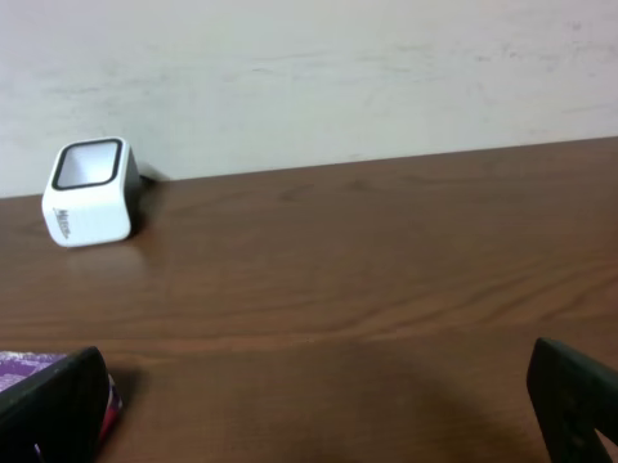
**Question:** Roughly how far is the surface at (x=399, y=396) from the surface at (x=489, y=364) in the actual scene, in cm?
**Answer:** Straight line: 7.1 centimetres.

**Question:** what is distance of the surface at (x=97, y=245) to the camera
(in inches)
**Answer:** I'd estimate 18.7 inches.

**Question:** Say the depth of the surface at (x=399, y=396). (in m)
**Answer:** Somewhere near 0.278 metres.

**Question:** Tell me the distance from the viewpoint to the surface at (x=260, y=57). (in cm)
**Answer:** Roughly 52.6 centimetres from the viewpoint.

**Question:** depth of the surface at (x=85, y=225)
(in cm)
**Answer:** Roughly 45.4 centimetres.

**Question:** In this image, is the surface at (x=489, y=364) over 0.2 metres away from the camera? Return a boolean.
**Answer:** true

